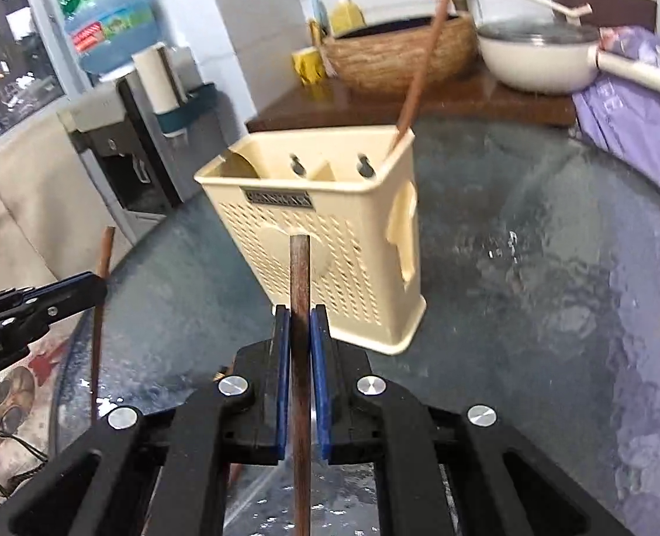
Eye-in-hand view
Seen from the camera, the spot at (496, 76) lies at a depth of 62 cm.
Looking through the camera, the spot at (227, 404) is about 7 cm away.
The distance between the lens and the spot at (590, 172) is 37 cm.
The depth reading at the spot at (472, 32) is 63 cm.
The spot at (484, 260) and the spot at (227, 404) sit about 31 cm from each other.
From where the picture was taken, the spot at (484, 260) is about 33 cm away.
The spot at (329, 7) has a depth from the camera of 96 cm.
